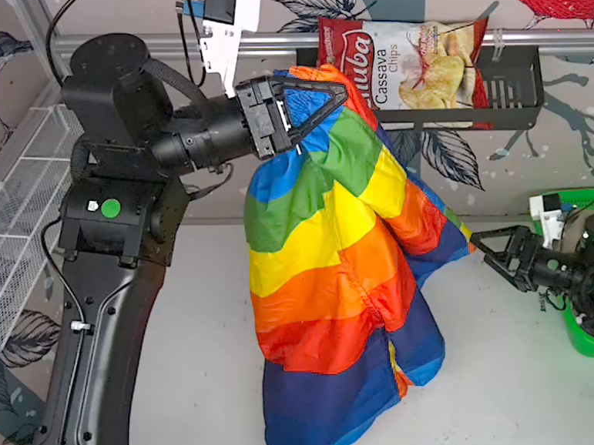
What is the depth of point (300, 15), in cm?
95.7
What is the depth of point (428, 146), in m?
1.173
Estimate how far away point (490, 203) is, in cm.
127.4
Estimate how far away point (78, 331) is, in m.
0.423
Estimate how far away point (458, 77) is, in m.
0.908
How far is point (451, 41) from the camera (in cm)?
88.1
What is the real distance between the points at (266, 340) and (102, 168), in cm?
37.9
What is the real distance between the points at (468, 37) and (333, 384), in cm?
57.9
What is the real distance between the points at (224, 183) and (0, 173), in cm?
49.3
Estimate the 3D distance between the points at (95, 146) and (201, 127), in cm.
8.6
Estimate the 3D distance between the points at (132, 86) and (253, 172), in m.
0.242
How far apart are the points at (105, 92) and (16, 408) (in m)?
0.686
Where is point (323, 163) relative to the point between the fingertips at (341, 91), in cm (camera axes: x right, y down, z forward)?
-1.8, 6.7, 1.1
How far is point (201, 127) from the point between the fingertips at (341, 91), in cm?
13.8
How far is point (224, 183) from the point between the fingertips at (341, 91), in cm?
14.2
